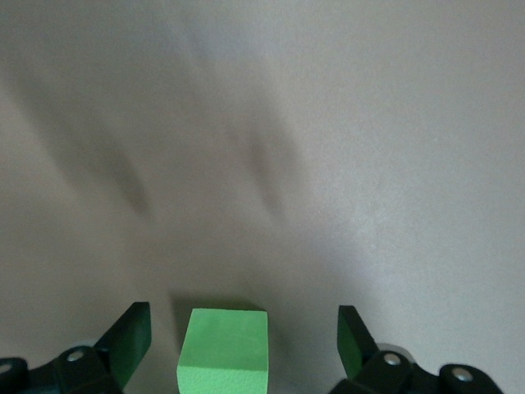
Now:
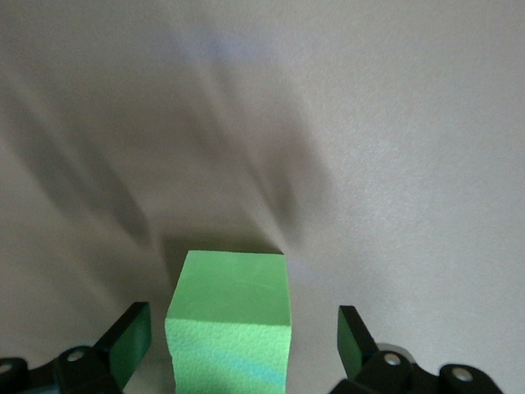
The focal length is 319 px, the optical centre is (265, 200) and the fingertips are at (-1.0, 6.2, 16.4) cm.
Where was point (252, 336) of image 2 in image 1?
[240, 379]
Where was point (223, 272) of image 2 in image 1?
[219, 327]
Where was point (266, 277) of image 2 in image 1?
[251, 331]
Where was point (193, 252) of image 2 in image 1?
[196, 310]
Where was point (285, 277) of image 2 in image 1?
[265, 330]
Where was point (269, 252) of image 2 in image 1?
[255, 309]
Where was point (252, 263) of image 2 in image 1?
[241, 319]
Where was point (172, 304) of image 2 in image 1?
[182, 355]
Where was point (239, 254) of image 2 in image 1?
[231, 312]
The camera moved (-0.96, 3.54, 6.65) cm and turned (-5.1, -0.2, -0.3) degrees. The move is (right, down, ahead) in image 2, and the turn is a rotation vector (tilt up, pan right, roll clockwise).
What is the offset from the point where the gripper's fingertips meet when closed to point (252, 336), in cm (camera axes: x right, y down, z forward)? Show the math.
Same point in image 1: (240, 379)
Lens distortion: small
Corrected for the turn = (240, 379) rotated by (5.1, 0.2, 0.3) degrees = (241, 343)
Parallax in x = 241 - 252 = -11 px
Pixels from centre = 241 - 265 = -24 px
Depth = (focal length × move right - pixels from centre × move ahead) / parallax = (319 × (-0.96) - (-24) × 6.65) / (-11) = (-306.24 - (-159.6)) / (-11) = -146.64 / (-11) = 13.3 cm
Right of the camera = (x - centre x) × depth / focal length = (252 - 265) × 13.3 / 319 = -0.5 cm
Down from the camera = (y - centre y) × depth / focal length = (336 - 200) × 13.3 / 319 = 5.7 cm
From the fingertips = (right, down, depth) - fingertips = (-0.5, 5.7, 13.3) - (-1.0, 6.2, 16.4) = (0.5, -0.5, -3.1) cm
Would the fingertips close on that exact spot? maybe
